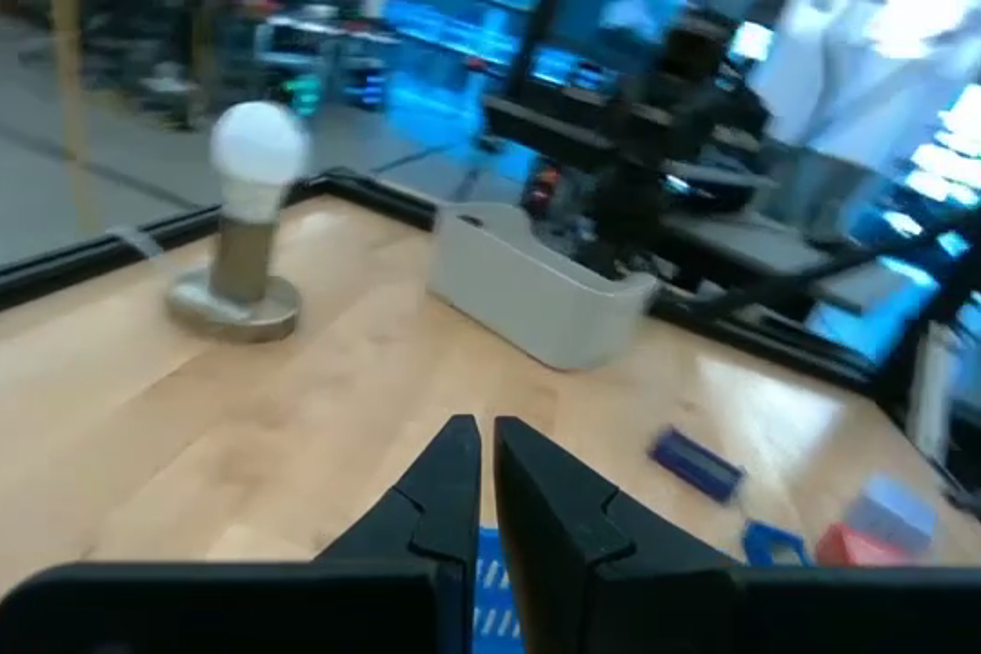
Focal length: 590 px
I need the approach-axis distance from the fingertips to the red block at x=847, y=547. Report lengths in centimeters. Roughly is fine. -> 19 centimeters
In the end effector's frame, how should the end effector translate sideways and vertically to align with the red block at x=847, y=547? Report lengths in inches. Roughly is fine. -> right by 10 inches; down by 7 inches
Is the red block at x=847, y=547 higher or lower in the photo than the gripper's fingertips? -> lower
